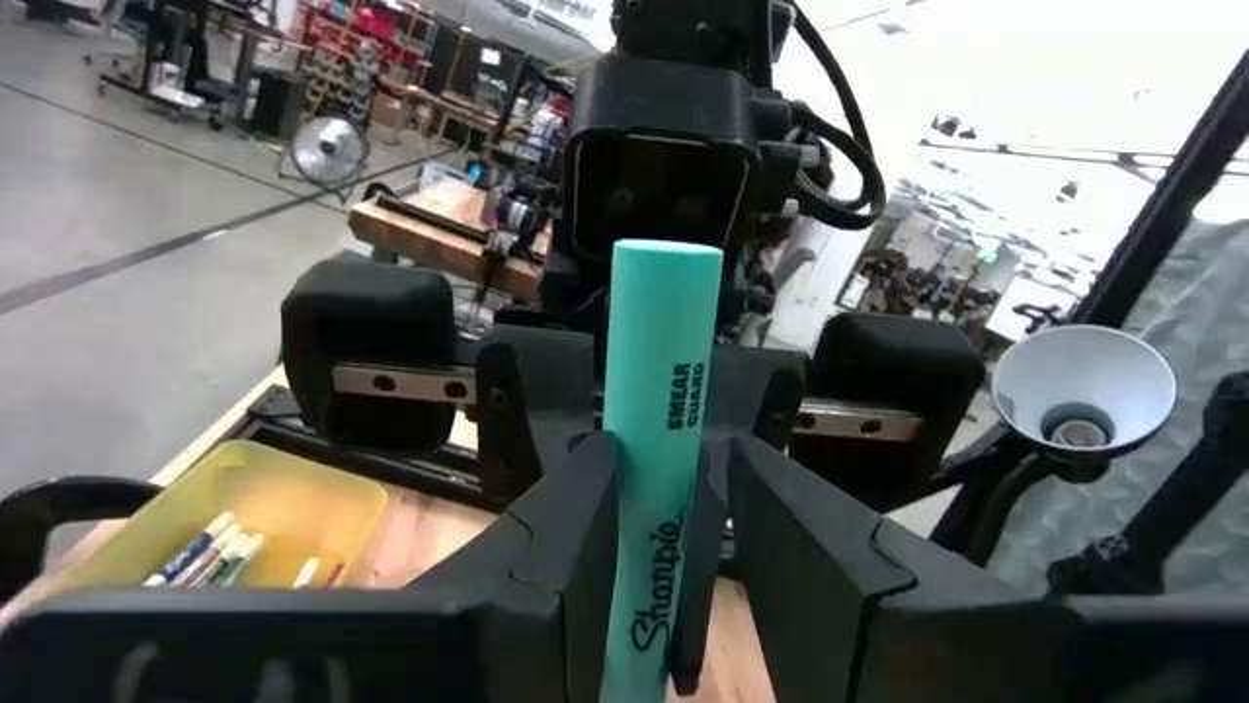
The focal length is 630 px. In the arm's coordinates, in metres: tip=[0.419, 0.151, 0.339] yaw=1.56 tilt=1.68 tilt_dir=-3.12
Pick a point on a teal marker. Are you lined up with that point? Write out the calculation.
Teal marker: at (666, 272)
Going straight down, the gripper lands at: (687, 467)
Error right in the picture ~ -0.015 m
Error up in the picture ~ -0.004 m
Picture right, in the arm's axes = (cos(yaw), sin(yaw)) = (cos(1.56), sin(1.56)) = (0.011, 1.000)
Picture up, in the arm's axes = (-sin(yaw), cos(yaw)) = (-1.000, 0.011)
Move = error right * picture right + error up * picture up = -0.015 * (0.011, 1.000) + (-0.004) * (-1.000, 0.011) = (0.004, -0.015) m
New position = tip + move = (0.419, 0.151) + (0.004, -0.015) = (0.423, 0.136) m
Distance to move = sqrt(0.004**2 + (-0.015)**2) = 0.016 m
Lined up (within 0.02 m)? 0.016 < 0.02, so yes
